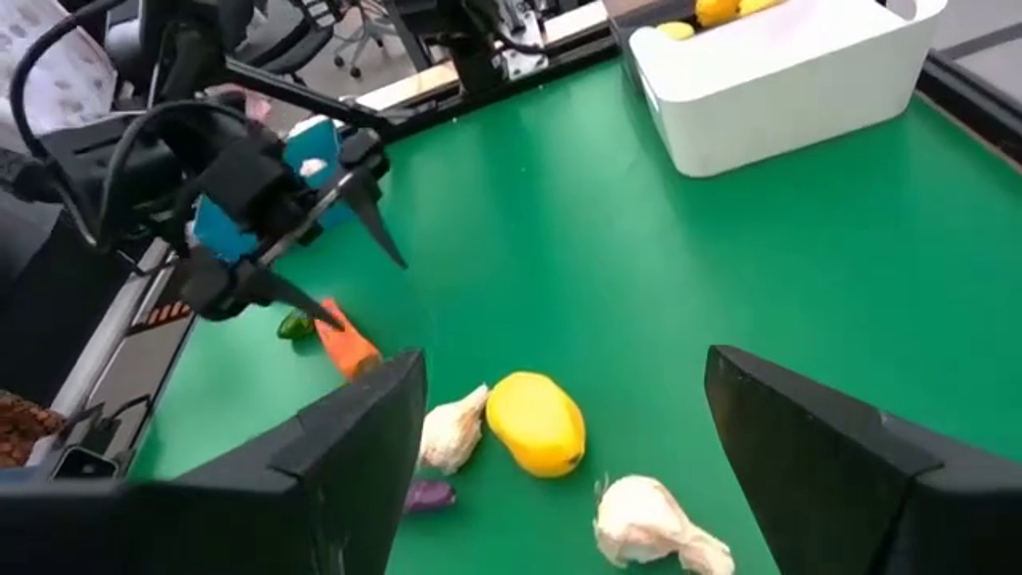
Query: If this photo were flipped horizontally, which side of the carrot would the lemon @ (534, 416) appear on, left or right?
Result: left
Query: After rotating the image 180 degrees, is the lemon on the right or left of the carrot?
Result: left
